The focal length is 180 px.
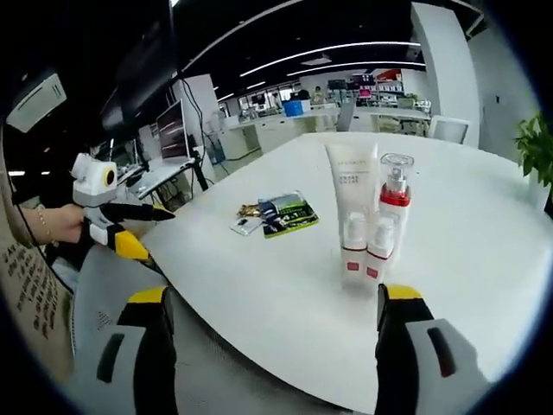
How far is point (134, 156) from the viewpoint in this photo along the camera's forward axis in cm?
112.7

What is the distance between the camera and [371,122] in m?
1.884

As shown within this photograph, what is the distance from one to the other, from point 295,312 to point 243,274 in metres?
0.117

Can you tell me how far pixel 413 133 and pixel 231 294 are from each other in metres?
4.293

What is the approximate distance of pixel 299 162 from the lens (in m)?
0.697

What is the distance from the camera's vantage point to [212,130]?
377.8 centimetres

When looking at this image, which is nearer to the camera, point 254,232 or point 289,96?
point 254,232

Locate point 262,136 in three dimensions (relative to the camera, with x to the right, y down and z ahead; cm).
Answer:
(-21.7, -123.3, 298.2)

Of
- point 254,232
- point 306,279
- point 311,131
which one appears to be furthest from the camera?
point 311,131

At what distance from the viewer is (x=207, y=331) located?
0.212 m

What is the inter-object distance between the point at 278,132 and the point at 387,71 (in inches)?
174.85

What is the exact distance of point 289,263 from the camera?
0.294m

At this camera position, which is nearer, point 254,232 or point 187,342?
point 187,342

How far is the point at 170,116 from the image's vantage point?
0.603 meters

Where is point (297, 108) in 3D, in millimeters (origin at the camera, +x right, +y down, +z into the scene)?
(364, -1570, 2575)

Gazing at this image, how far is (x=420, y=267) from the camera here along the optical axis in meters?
0.204

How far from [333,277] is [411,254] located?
140 millimetres
